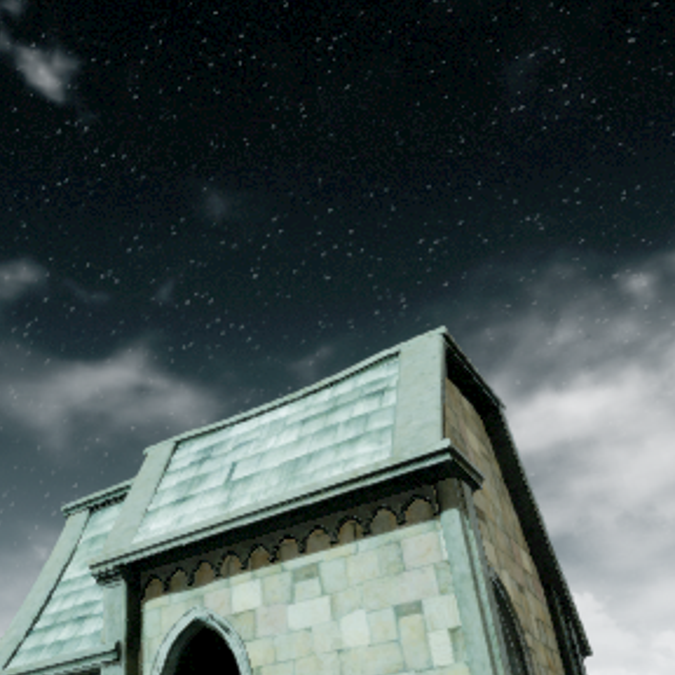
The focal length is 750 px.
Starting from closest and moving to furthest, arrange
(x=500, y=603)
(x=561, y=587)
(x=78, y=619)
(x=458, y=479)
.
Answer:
(x=458, y=479)
(x=500, y=603)
(x=78, y=619)
(x=561, y=587)

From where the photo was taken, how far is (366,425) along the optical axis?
1207cm

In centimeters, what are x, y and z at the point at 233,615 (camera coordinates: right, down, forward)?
(-171, 464, 1154)

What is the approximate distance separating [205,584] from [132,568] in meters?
1.50

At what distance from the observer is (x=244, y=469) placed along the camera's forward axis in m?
12.8

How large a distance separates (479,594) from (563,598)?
563cm

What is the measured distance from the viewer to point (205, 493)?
12821 millimetres

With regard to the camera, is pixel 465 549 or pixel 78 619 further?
pixel 78 619

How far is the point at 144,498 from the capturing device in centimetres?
1367

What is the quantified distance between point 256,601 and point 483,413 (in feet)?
20.6

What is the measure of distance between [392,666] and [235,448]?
521 centimetres

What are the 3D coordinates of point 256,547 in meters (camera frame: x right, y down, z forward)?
(-1.37, 3.60, 11.96)

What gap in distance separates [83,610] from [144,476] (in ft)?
9.44

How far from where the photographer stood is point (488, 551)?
40.0 ft

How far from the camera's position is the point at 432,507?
10.8m

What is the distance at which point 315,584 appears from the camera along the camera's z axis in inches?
439

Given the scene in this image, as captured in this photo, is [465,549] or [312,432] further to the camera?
[312,432]

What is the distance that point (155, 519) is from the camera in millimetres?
12884

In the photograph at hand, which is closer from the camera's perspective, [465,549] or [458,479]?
[465,549]

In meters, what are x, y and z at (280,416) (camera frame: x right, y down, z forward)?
(-1.13, 1.64, 13.91)

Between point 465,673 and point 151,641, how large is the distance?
18.3 ft

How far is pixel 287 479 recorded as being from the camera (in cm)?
1187

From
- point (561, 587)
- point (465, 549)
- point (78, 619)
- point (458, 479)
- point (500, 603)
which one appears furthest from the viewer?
point (561, 587)
